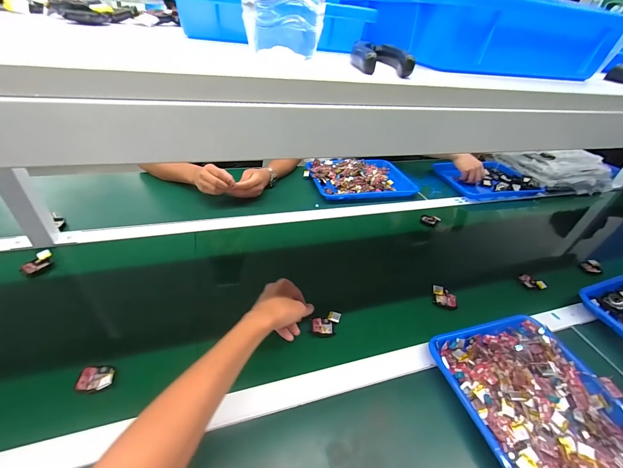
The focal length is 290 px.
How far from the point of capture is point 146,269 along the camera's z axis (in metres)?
0.930

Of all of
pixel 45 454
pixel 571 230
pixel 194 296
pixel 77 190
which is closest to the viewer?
pixel 45 454

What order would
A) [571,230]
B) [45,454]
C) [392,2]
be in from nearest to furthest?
[392,2], [45,454], [571,230]

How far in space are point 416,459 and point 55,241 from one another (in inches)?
30.41

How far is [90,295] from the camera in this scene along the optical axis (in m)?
0.771

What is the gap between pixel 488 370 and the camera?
450 millimetres

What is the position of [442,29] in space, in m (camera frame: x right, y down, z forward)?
(0.128, -0.200, 0.286)

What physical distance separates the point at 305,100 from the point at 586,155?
1.337m

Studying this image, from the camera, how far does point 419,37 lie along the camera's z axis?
305 millimetres

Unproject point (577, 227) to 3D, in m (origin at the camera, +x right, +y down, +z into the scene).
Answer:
(1.184, -0.030, 1.298)

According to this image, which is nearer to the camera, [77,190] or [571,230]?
[77,190]

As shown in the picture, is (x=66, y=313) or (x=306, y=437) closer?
(x=306, y=437)

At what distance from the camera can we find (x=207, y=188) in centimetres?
75.5

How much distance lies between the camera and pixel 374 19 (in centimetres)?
32.4

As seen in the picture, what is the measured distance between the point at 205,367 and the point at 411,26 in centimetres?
41.6

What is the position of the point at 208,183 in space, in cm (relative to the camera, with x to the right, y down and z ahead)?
(-26.3, -12.8, 74.3)

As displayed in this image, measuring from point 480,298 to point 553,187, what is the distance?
0.553m

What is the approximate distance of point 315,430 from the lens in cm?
39.6

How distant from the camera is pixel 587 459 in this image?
38.4cm

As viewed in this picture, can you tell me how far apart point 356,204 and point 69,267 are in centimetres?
75.4

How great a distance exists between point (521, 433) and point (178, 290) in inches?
38.13

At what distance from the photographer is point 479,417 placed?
0.407 m

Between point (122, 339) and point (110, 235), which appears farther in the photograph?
point (122, 339)
